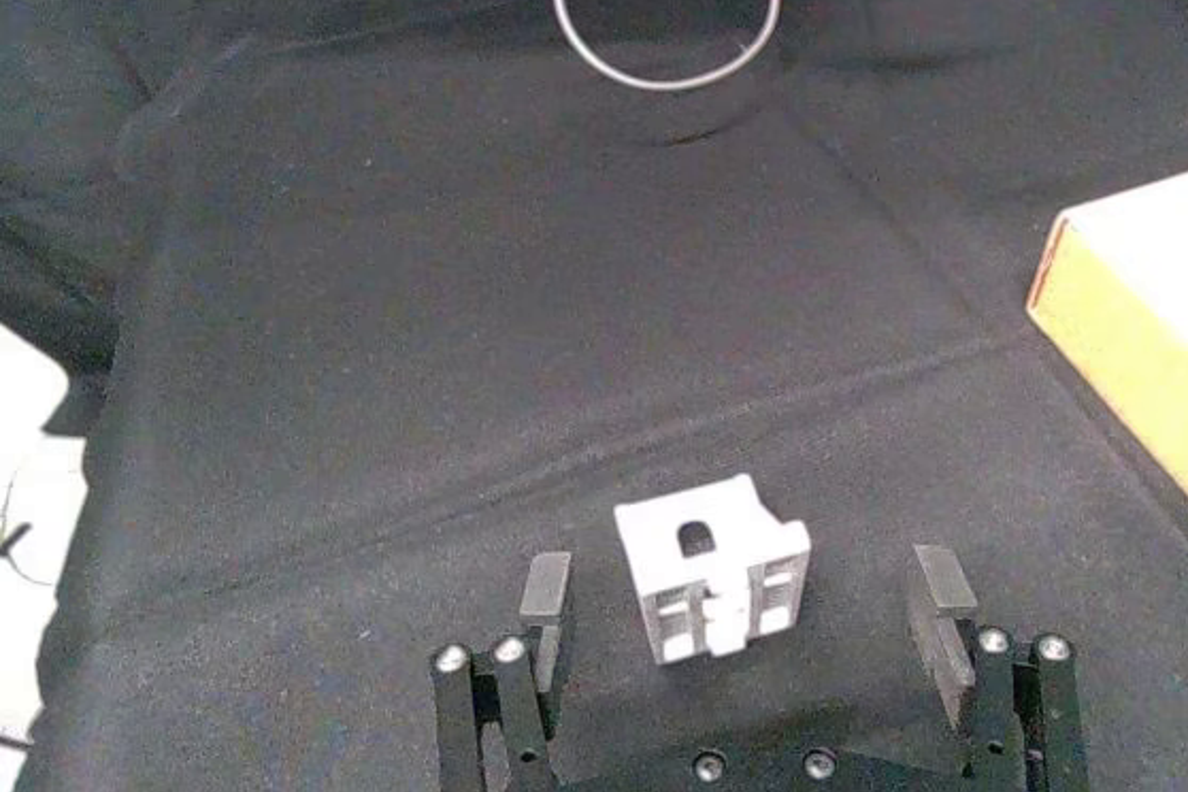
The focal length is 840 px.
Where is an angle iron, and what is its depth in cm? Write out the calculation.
Pixel: (714, 580)
Endpoints: (635, 590), (810, 544)
Size in the image = sqrt((810 - 635)^2 + (590 - 544)^2) = 181 px
Real size ≈ 3.6 cm
Depth = focal length * real size / size in the image = 840 * 3.6 / 181 = 16.7 cm
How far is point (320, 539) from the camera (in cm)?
21.6
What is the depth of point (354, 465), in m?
0.230
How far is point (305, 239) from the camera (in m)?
0.295
